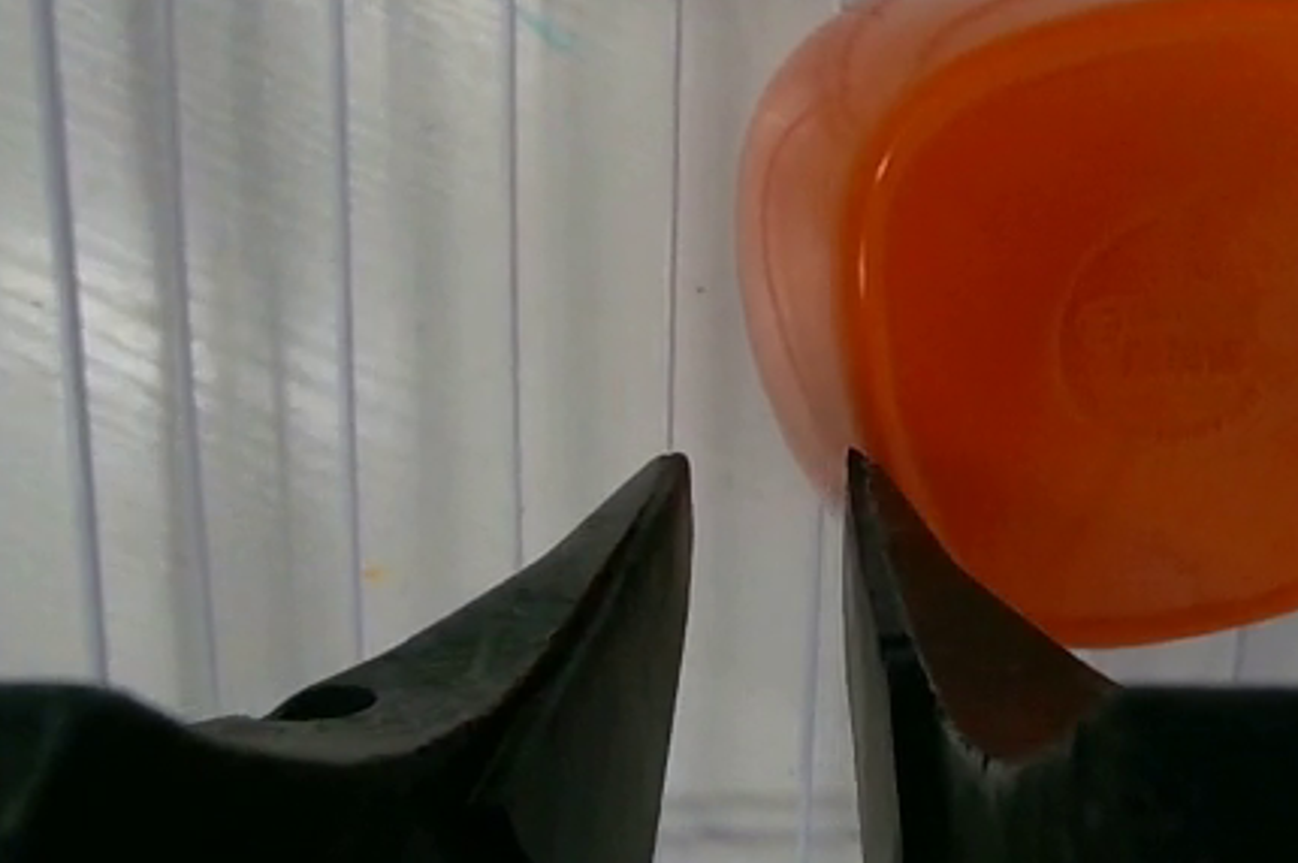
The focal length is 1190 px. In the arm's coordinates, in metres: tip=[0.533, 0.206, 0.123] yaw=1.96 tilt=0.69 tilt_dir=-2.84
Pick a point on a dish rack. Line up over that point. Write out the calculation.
Dish rack: at (276, 209)
Where the gripper would land: (751, 344)
Offset right in the image ≈ -0.094 m
Offset up in the image ≈ 0.028 m
Image right, in the arm's axes = (cos(yaw), sin(yaw)) = (cos(1.96), sin(1.96)) = (-0.379, 0.925)
Image up, in the arm's axes = (-sin(yaw), cos(yaw)) = (-0.925, -0.379)
Move = offset right × image right + offset up × image up = -0.094 × (-0.379, 0.925) + 0.028 × (-0.925, -0.379) = (0.010, -0.098) m
New position = tip + move = (0.533, 0.206) + (0.010, -0.098) = (0.543, 0.108) m
Length of the move = √(0.010² + (-0.098)²) = 0.099 m
Already lined up (within 0.02 m)? 0.099 ≥ 0.02, so no
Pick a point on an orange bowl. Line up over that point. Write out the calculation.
Orange bowl: at (1115, 242)
Where the gripper would land: (751, 344)
Offset right in the image ≈ 0.043 m
Offset up in the image ≈ 0.031 m
Image right, in the arm's axes = (cos(yaw), sin(yaw)) = (cos(1.96), sin(1.96)) = (-0.379, 0.925)
Image up, in the arm's axes = (-sin(yaw), cos(yaw)) = (-0.925, -0.379)
Move = offset right × image right + offset up × image up = 0.043 × (-0.379, 0.925) + 0.031 × (-0.925, -0.379) = (-0.045, 0.028) m
New position = tip + move = (0.533, 0.206) + (-0.045, 0.028) = (0.488, 0.234) m
Length of the move = √((-0.045)² + 0.028²) = 0.053 m
Already lined up (within 0.02 m)? 0.053 ≥ 0.02, so no
